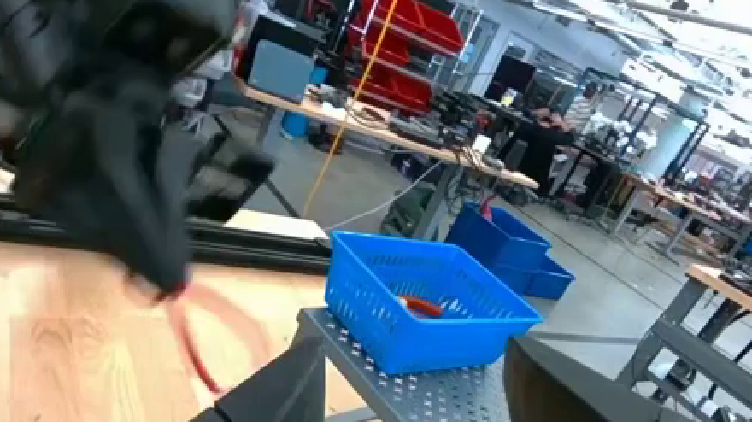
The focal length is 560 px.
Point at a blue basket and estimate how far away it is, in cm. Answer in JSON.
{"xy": [472, 296], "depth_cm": 49.7}
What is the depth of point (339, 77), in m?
2.89
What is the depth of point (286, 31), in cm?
209.8
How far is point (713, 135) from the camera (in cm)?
504.0
